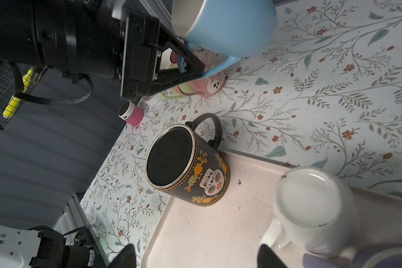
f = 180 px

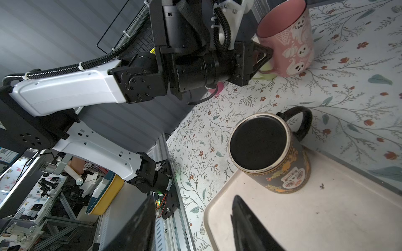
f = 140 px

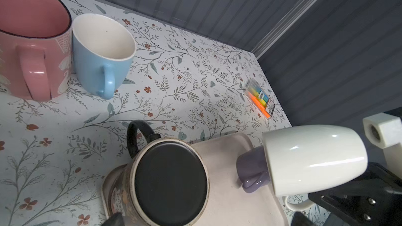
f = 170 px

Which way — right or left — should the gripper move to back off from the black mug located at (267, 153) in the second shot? Left.
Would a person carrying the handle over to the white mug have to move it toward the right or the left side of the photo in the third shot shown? Right.
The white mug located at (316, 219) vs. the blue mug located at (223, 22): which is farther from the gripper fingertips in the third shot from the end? The blue mug.
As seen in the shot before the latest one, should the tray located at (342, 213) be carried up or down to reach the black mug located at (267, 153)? Up.
